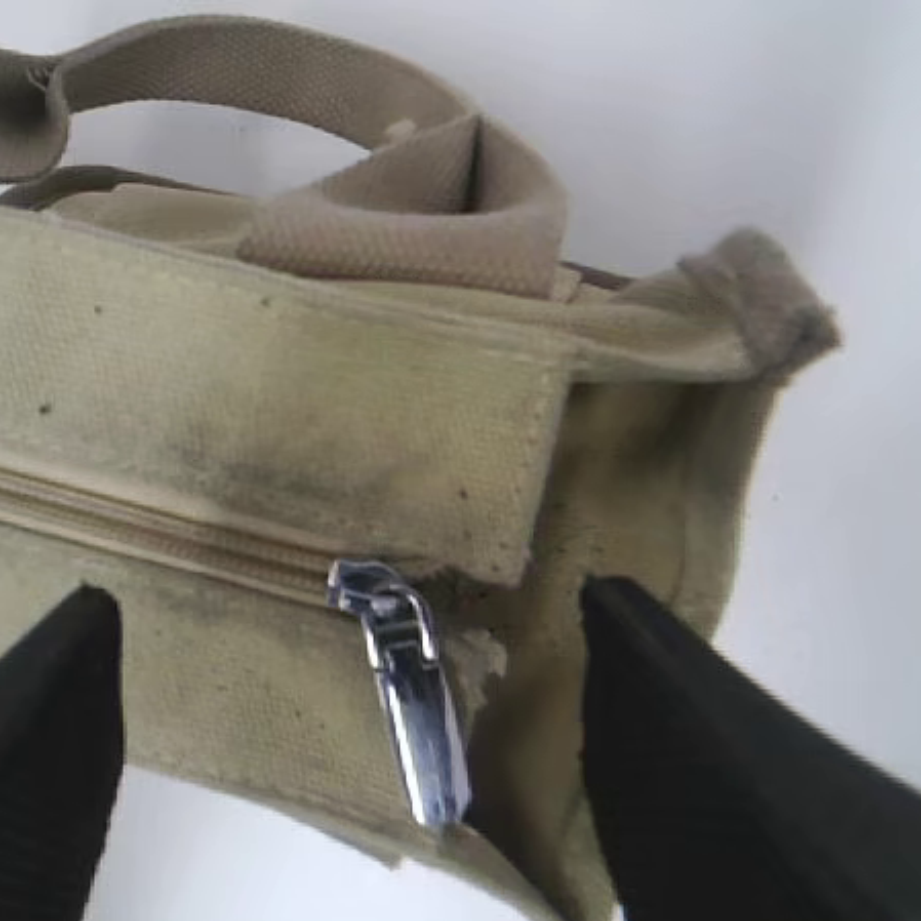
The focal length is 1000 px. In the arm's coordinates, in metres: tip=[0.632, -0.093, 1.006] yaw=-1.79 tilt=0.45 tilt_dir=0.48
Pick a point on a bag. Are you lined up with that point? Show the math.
Bag: at (181, 398)
Where the gripper would land: (395, 622)
Gap right in the picture ≈ -0.036 m
Gap up in the picture ≈ 0.032 m
Picture right, in the arm's axes = (cos(yaw), sin(yaw)) = (cos(-1.79), sin(-1.79)) = (-0.217, -0.976)
Picture up, in the arm's axes = (-sin(yaw), cos(yaw)) = (0.976, -0.217)
Move = gap right × picture right + gap up × picture up = -0.036 × (-0.217, -0.976) + 0.032 × (0.976, -0.217) = (0.039, 0.028) m
Target = tip + move = (0.632, -0.093) + (0.039, 0.028) = (0.671, -0.065) m
Distance to move = √(0.039² + 0.028²) = 0.048 m
Lined up (within 0.02 m)? 0.048 ≥ 0.02, so no
